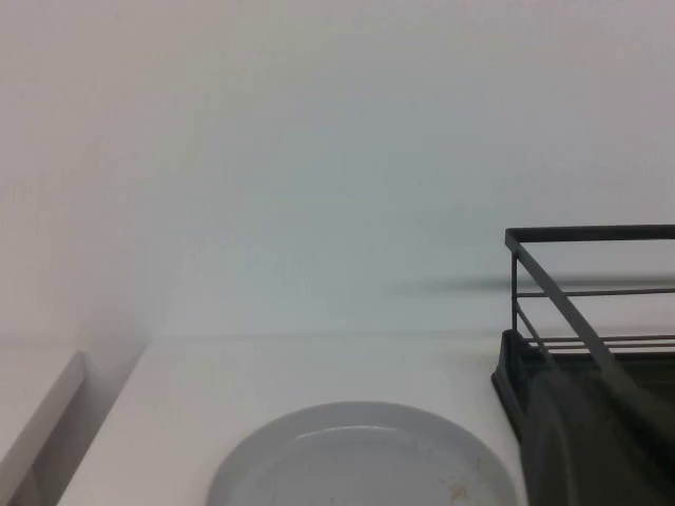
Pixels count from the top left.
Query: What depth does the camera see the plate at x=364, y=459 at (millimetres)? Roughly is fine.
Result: 449 mm
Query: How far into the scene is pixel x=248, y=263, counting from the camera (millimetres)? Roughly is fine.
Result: 587 mm
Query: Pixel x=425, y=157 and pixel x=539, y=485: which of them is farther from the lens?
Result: Pixel x=425, y=157
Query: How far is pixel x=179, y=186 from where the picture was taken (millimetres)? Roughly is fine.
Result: 562 mm
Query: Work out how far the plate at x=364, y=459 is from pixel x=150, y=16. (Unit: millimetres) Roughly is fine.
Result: 381 mm
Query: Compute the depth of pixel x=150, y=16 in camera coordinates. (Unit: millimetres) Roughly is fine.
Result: 514 mm
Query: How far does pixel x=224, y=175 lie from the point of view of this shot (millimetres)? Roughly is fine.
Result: 557 mm
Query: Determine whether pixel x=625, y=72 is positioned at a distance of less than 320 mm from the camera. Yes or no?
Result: No
